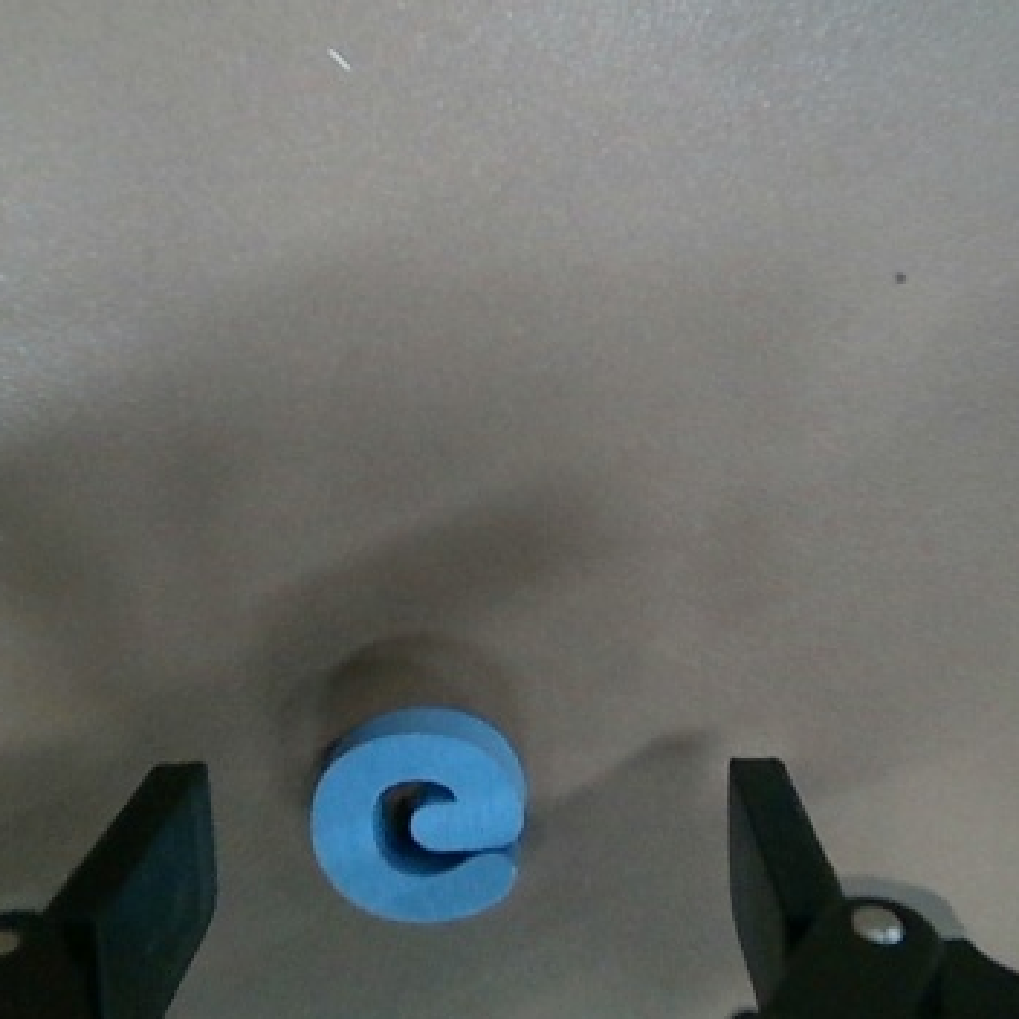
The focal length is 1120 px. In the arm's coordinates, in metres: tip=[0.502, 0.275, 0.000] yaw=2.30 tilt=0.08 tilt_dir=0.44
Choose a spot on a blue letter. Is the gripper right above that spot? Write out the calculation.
Blue letter: pixel (424, 814)
Going straight down, the gripper lands at: (468, 800)
Error right in the image ≈ -0.006 m
Error up in the image ≈ -0.002 m
Image right, in the arm's axes = (cos(yaw), sin(yaw)) = (cos(2.30), sin(2.30)) = (-0.666, 0.746)
Image up, in the arm's axes = (-sin(yaw), cos(yaw)) = (-0.746, -0.666)
Move = error right × image right + error up × image up = -0.006 × (-0.666, 0.746) + (-0.002) × (-0.746, -0.666) = (0.005, -0.003) m
Target = tip + move = (0.502, 0.275) + (0.005, -0.003) = (0.507, 0.272) m
Distance to move = √(0.005² + (-0.003)²) = 0.006 m
Lined up (within 0.02 m)? 0.006 < 0.02, so yes
